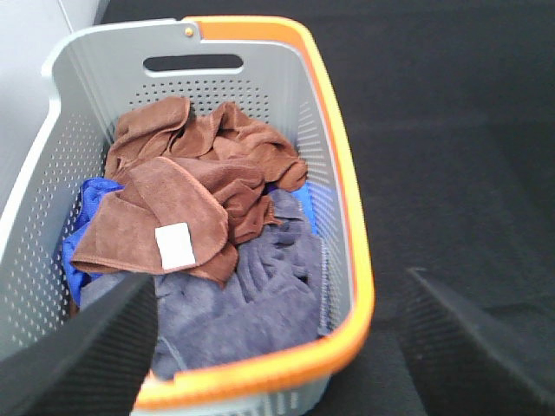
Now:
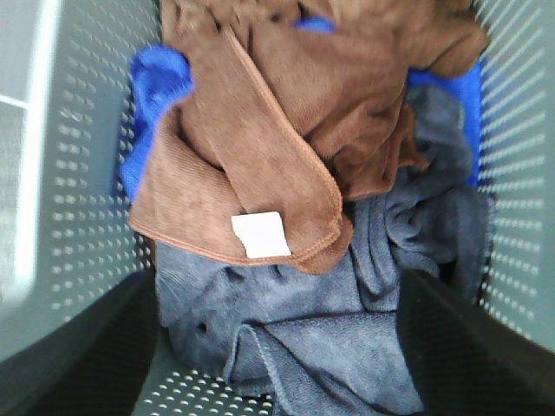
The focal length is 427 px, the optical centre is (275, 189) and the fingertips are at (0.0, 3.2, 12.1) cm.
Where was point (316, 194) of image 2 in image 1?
[211, 219]
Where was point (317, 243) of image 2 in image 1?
[213, 249]
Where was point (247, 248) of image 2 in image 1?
[163, 257]
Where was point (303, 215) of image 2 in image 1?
[203, 233]
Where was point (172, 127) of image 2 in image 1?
[113, 196]
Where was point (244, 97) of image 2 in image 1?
[166, 171]
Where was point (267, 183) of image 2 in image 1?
[179, 214]
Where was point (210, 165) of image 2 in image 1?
[140, 207]
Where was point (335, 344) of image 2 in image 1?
[229, 330]
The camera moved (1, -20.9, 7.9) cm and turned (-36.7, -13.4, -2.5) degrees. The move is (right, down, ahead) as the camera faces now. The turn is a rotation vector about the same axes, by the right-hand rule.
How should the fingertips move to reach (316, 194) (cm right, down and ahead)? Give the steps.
Match in image 1: (211, 219)
Lens distortion: small
Corrected for the turn = (211, 219) rotated by (36.7, 13.4, 2.5) degrees = (318, -86)
Disparity in y = -86 - 194 = -280 px
Pixels from centre = -86 - 189 = -275 px
Depth = (focal length × move down - pixels from centre × move ahead) / disparity = (427 × (-20.9) - (-275) × 7.9) / (-280) = (-8924.3 - (-2172.5)) / (-280) = -6751.8 / (-280) = 24.1 cm
Right of the camera = (x - centre x) × depth / focal length = (316 - 275) × 24.1 / 427 = 2.3 cm
Down from the camera = (y - centre y) × depth / focal length = (194 - 189) × 24.1 / 427 = 0.3 cm
From the fingertips = (right, down, depth) - fingertips = (2.3, 0.3, 24.1) - (0.0, 3.2, 12.1) = (2.3, -2.9, 12.0) cm
Between the fingers? no
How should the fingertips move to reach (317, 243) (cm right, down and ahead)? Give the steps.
Match in image 1: (213, 249)
Lens distortion: small
Corrected for the turn = (213, 249) rotated by (36.7, 13.4, 2.5) degrees = (320, -46)
Disparity in y = -46 - 243 = -289 px
Pixels from centre = -46 - 189 = -235 px
Depth = (focal length × move down - pixels from centre × move ahead) / disparity = (427 × (-20.9) - (-235) × 7.9) / (-289) = (-8924.3 - (-1856.5)) / (-289) = -7067.8 / (-289) = 24.5 cm
Right of the camera = (x - centre x) × depth / focal length = (317 - 275) × 24.5 / 427 = 2.4 cm
Down from the camera = (y - centre y) × depth / focal length = (243 - 189) × 24.5 / 427 = 3.1 cm
From the fingertips = (right, down, depth) - fingertips = (2.4, 3.1, 24.5) - (0.0, 3.2, 12.1) = (2.4, -0.1, 12.4) cm
Between the fingers? no
